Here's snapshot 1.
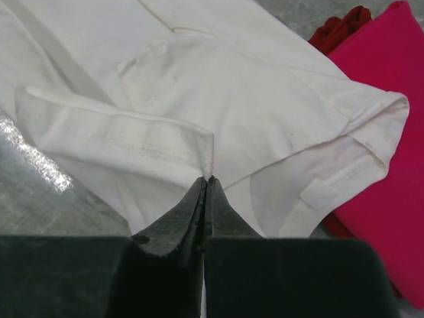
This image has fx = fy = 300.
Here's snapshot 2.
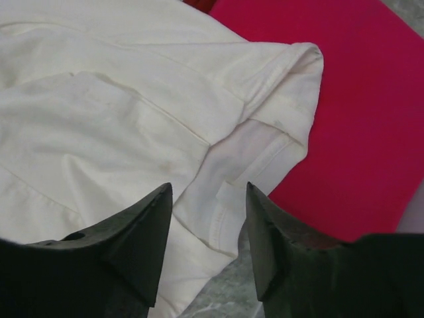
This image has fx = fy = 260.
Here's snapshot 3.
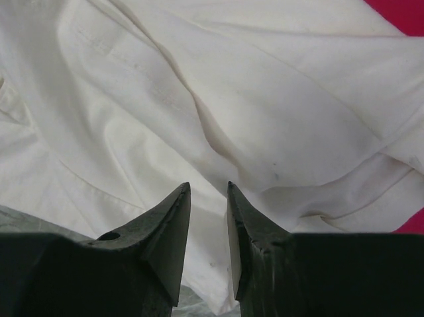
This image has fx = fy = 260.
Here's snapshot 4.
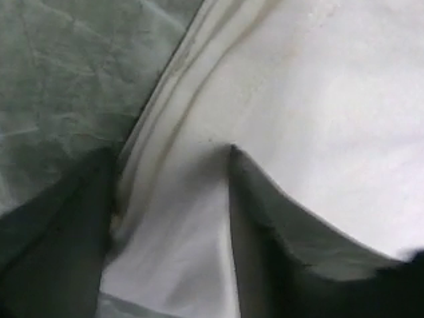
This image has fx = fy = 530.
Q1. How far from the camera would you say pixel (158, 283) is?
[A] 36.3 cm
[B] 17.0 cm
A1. B

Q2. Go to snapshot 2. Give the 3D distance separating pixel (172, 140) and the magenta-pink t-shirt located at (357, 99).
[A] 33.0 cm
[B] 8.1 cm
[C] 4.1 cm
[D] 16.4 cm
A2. D

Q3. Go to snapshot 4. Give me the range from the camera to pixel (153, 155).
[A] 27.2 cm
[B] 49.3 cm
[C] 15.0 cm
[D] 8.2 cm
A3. C

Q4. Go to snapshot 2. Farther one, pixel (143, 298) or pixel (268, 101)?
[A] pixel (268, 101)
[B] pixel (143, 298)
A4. A

